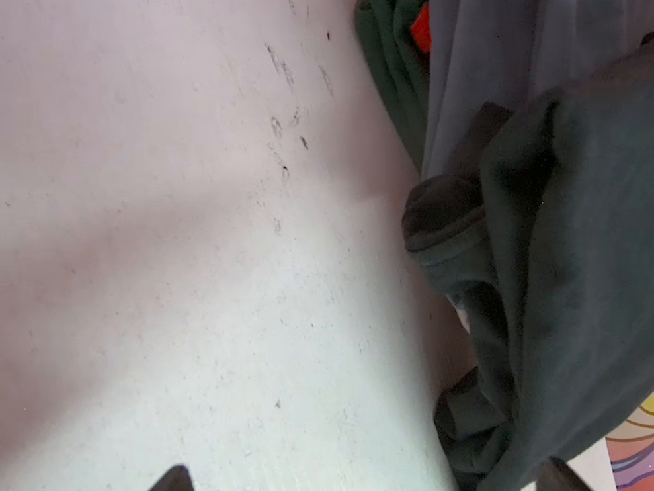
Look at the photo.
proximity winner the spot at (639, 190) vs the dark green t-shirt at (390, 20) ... the spot at (639, 190)
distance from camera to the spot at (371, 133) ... 21.8 cm
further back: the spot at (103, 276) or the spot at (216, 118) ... the spot at (216, 118)
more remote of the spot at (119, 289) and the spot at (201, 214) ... the spot at (201, 214)
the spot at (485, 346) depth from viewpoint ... 16.2 cm
